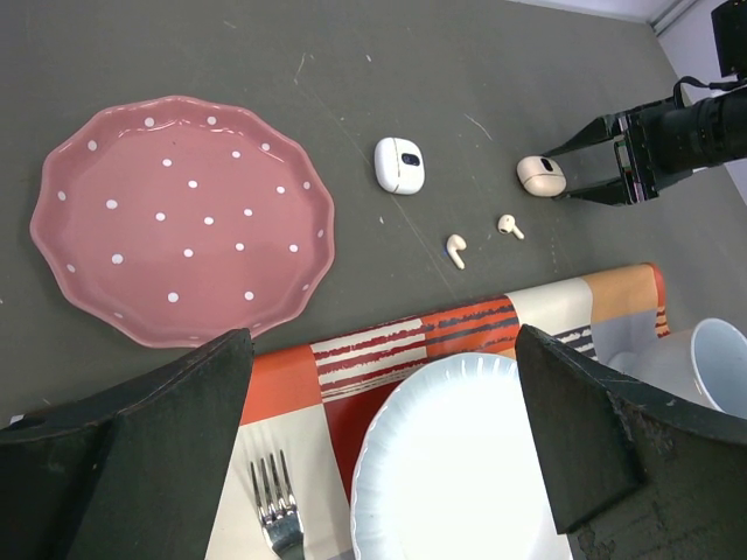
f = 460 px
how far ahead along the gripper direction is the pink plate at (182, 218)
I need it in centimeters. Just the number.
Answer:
16.2
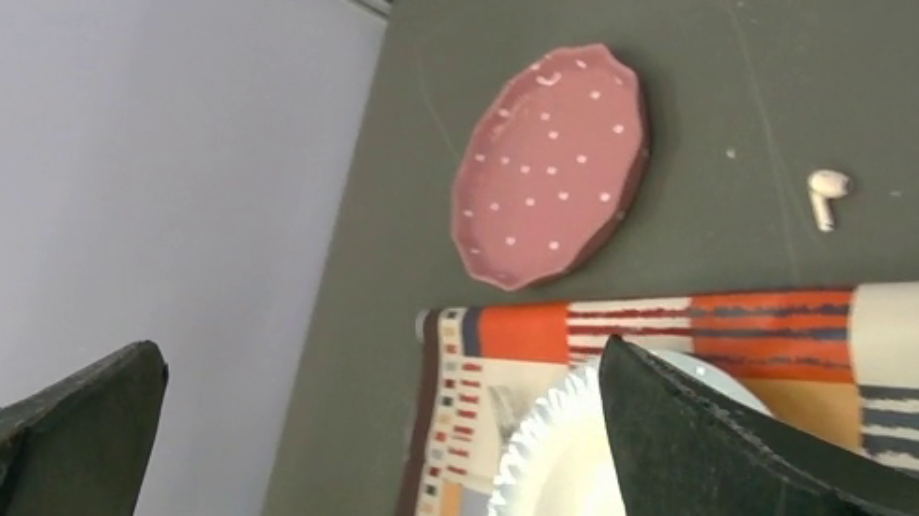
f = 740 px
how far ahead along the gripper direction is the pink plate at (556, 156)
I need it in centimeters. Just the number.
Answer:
33.9
